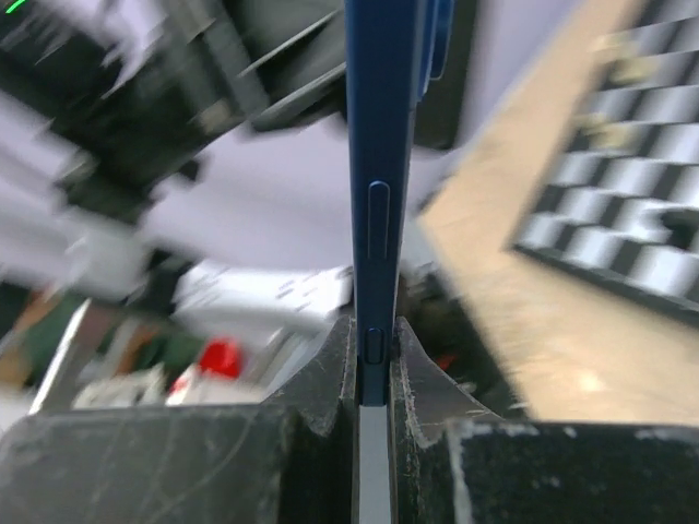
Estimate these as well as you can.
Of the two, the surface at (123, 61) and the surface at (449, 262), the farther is the surface at (449, 262).
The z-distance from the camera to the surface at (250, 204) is 76 cm.
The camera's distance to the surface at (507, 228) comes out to 56 cm.
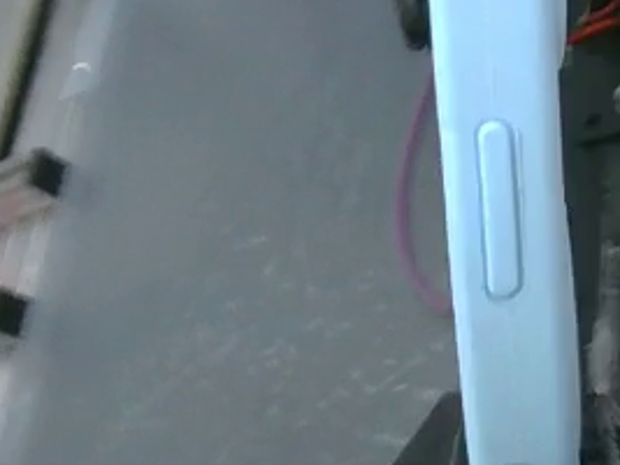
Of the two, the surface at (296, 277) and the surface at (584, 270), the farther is the surface at (296, 277).
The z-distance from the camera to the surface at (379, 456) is 45 cm.
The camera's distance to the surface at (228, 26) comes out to 72 cm.
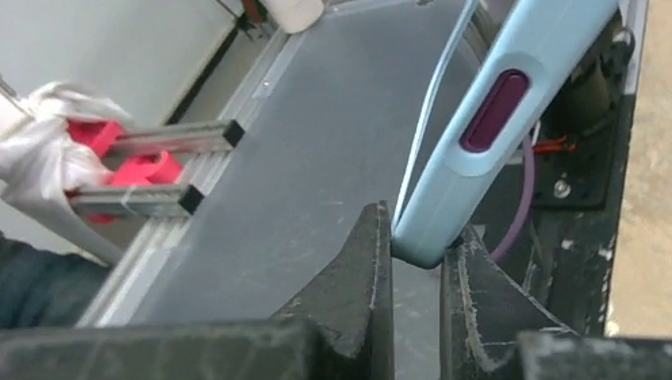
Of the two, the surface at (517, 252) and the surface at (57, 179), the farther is the surface at (57, 179).
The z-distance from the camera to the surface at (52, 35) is 246 cm.
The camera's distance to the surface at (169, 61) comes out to 290 cm.
